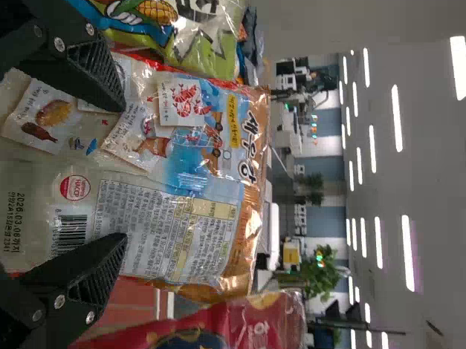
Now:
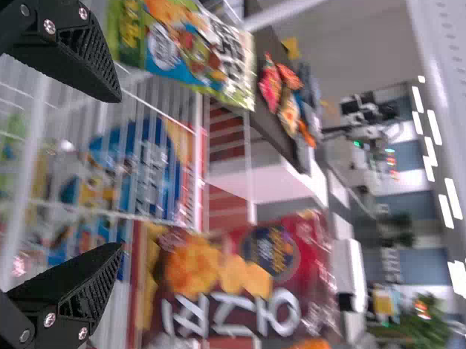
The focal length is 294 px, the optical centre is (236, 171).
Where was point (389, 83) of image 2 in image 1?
[331, 50]
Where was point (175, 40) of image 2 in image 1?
out of view
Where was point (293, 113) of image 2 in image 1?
[235, 72]
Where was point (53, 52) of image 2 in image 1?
on the gripper
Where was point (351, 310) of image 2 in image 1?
[266, 268]
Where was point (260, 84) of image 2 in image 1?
hidden
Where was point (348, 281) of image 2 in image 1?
[265, 241]
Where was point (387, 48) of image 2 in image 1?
[338, 10]
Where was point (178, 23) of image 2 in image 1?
out of view
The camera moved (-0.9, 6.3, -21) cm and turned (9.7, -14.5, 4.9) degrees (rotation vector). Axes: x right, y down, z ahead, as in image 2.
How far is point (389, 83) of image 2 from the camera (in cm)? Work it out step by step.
Same point in image 1: (331, 50)
Lens distortion: small
Without the rotation = (331, 50) rotated by (-9.7, 14.5, -4.9) degrees = (404, 83)
Disparity in x = 404 - 389 = 15 px
Pixels from centre = 404 - 236 = 168 px
Depth = (focal length · move right - pixels from centre · move ahead) / disparity = (294 · (-0.9) - 168 · (-21)) / 15 = (-264.6 - (-3528)) / 15 = 3263.4 / 15 = 217.6 cm
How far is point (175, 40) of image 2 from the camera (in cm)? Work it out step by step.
Same point in image 1: out of view, so can't triangulate
Depth by eye ≈ 38.7 cm
